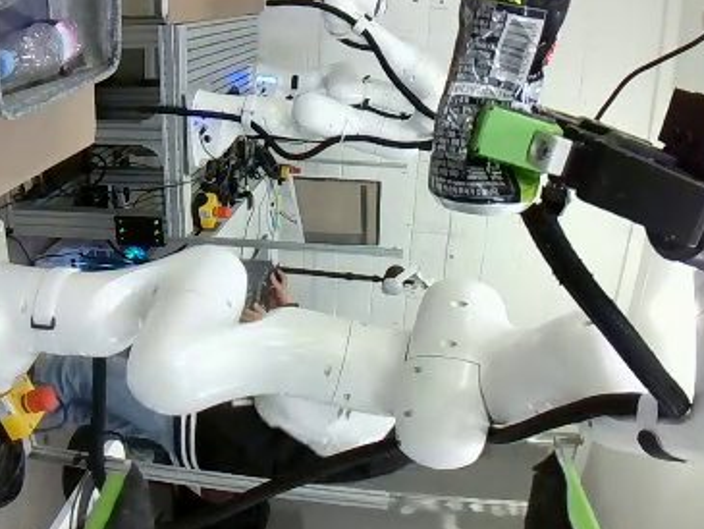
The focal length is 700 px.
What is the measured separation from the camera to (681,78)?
302.8cm

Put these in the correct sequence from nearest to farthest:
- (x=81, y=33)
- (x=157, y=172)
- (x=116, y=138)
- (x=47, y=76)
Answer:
(x=47, y=76)
(x=81, y=33)
(x=116, y=138)
(x=157, y=172)

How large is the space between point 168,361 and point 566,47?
3.01 m

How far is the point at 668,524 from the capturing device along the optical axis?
8.865 ft

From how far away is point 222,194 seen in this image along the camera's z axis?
7.052 ft

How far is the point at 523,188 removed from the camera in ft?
1.00

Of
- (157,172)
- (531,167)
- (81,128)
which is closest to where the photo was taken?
(531,167)

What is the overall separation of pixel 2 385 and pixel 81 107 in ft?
1.32

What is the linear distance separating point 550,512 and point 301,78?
262.0 centimetres

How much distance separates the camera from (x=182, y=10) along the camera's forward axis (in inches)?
69.17

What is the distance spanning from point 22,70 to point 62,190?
162.2 cm

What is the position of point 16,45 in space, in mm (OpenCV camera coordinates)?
(-357, -241, 671)

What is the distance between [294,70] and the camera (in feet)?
10.69

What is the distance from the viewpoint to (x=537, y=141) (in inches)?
11.34

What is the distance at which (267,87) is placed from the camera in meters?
2.50

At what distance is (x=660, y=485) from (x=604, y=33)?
6.993 feet

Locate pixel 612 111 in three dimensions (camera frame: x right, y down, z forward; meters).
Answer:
(1.306, -0.772, 3.299)

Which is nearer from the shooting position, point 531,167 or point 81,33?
point 531,167

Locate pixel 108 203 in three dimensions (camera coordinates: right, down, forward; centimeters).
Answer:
(-88.6, -23.0, 245.9)

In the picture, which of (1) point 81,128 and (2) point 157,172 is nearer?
(1) point 81,128

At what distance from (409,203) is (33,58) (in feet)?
9.73

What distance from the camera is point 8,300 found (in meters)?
0.81

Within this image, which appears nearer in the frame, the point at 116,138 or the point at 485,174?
the point at 485,174
